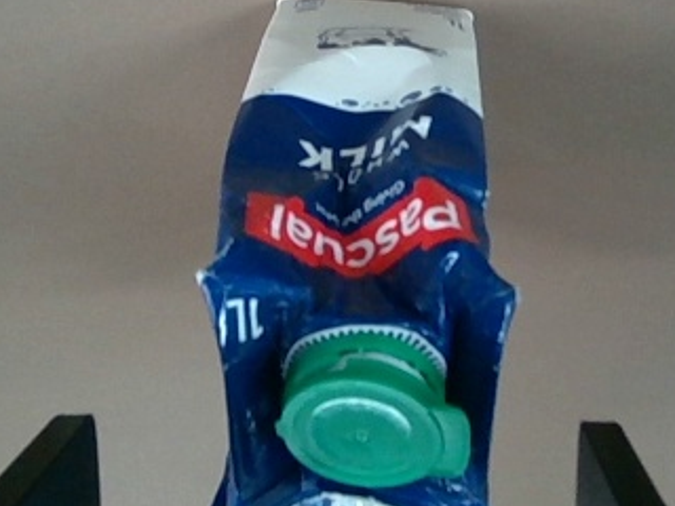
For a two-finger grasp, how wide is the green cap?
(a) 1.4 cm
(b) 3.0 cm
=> b
